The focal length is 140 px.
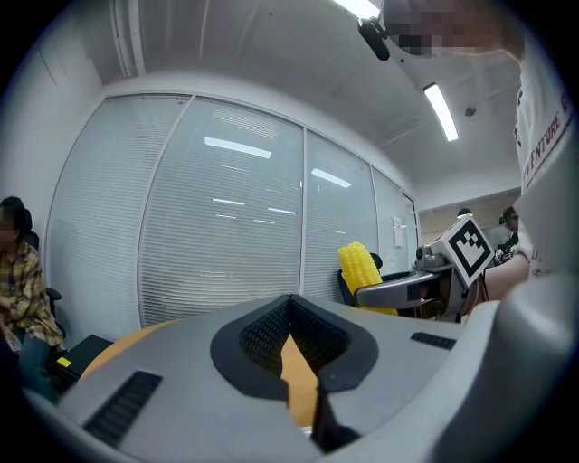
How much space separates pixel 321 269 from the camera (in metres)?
1.05

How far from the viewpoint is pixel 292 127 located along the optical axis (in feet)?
3.77

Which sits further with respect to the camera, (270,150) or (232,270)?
(270,150)

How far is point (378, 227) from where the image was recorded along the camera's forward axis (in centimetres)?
151.6

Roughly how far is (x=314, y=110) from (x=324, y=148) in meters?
0.63

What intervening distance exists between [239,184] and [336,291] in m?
1.15

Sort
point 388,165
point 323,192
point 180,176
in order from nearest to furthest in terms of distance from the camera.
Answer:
point 180,176
point 323,192
point 388,165

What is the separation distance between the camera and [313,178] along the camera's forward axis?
1.14 metres

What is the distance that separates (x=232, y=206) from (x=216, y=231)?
18.6cm

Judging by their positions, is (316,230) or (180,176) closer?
(180,176)

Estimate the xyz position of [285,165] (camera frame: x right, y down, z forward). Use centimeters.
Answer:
(-3.6, -52.4, 104.4)

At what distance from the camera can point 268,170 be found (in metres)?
0.97

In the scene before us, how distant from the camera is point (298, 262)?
3.218ft

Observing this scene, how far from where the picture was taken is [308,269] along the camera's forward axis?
99.6cm

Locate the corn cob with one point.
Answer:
(359, 265)

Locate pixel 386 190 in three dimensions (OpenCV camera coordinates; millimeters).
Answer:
(1485, -605, 1800)

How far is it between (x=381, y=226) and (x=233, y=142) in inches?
71.98

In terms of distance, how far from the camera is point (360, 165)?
1.54 metres
